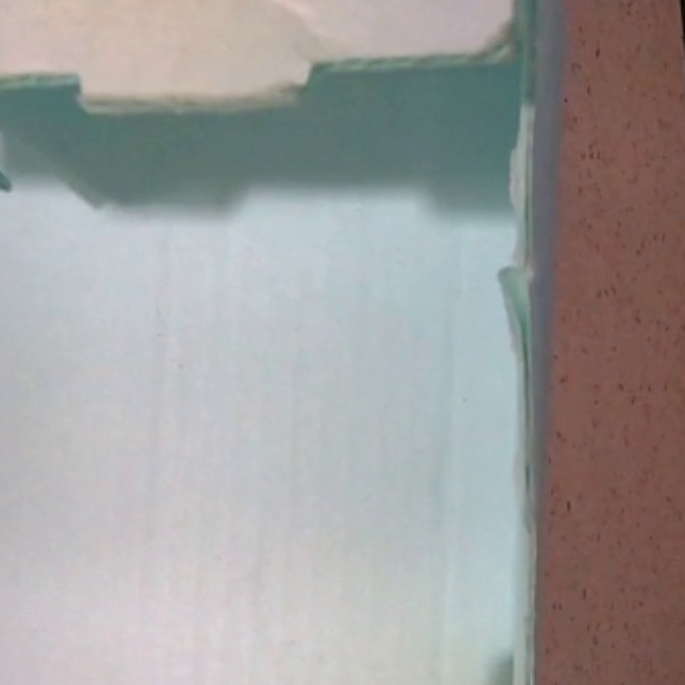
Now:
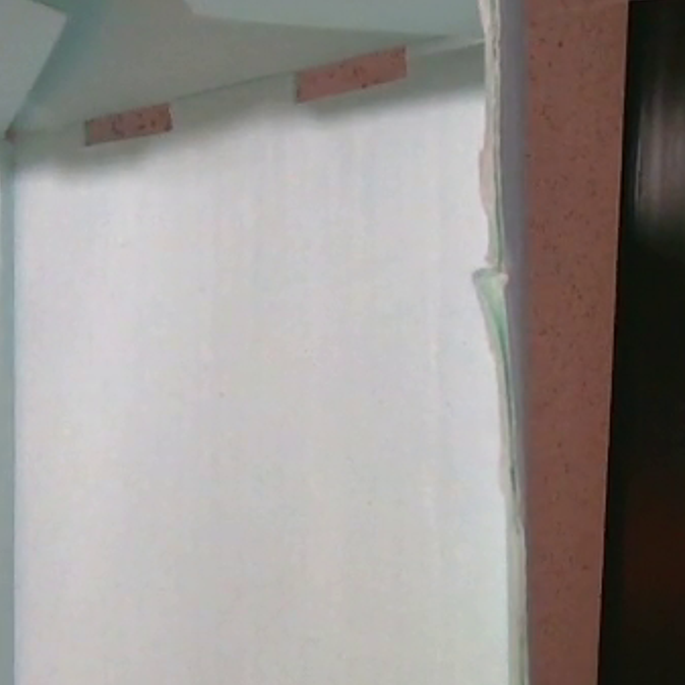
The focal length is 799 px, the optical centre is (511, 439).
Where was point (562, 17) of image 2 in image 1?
[595, 21]
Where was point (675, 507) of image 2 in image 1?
out of view
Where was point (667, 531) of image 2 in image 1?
out of view
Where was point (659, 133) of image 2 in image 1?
out of view
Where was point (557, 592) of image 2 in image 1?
out of view
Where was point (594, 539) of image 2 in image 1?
out of view
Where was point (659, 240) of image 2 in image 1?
out of view
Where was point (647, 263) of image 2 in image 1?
out of view
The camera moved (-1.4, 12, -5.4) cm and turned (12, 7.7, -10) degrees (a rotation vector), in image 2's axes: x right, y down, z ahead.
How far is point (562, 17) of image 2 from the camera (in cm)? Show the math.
Same point in image 1: (595, 21)
Lens distortion: small
Corrected for the turn = (595, 21) rotated by (-12, -7.7, 10) degrees = (536, 228)
Disparity in y = 228 − 17 = 211 px
Pixels from centre = 228 − 439 = -211 px
Depth = (focal length × move down − pixels from centre × move ahead) / disparity = (799 × 12 − (-211) × (-5.4)) / 211 = (9588 − 1139.4) / 211 = 8448.6 / 211 = 40.0 cm
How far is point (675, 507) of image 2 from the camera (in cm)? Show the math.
Same point in image 1: out of view, so can't triangulate
Depth ≈ 54.0 cm
